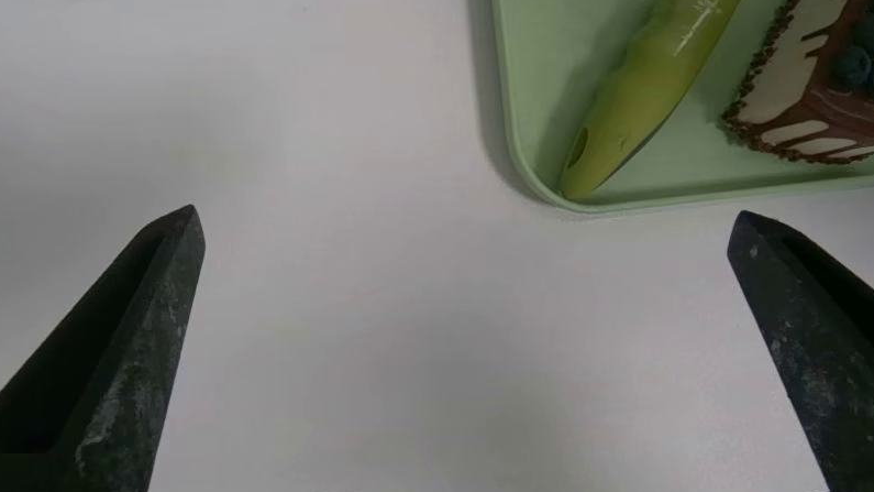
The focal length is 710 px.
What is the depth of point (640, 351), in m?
0.302
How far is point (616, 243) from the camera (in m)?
0.299
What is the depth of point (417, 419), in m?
0.279
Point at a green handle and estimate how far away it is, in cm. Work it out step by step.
Position in the image: (642, 93)
Edge pixels: (627, 54), (686, 93)
Apparent size = √((686 - 627)² + (93 - 54)²) = 71 px
Real size ≈ 2.8 cm
Depth = focal length · real size / apparent size = 710 · 2.8 / 71 = 28.0 cm
